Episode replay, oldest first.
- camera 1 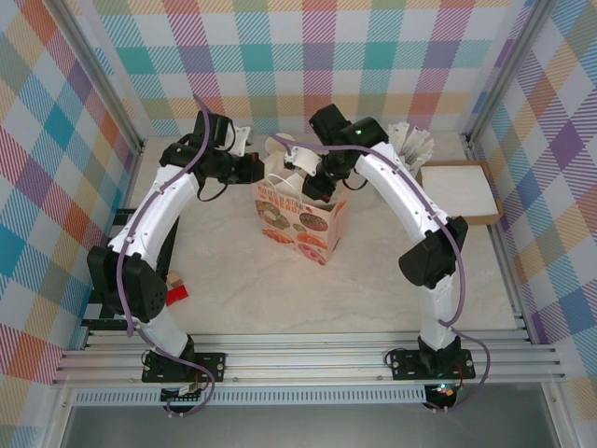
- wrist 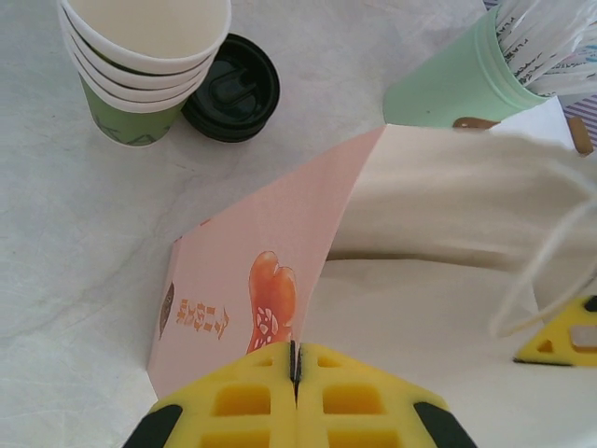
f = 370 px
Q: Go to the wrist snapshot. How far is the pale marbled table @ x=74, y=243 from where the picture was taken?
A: 0.290 metres
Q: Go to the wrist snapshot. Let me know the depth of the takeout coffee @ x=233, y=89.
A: 0.340 metres
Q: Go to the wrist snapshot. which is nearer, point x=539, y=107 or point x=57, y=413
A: Point x=57, y=413
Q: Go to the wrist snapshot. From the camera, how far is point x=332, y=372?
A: 0.074 metres
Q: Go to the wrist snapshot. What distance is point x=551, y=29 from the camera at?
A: 0.296 metres
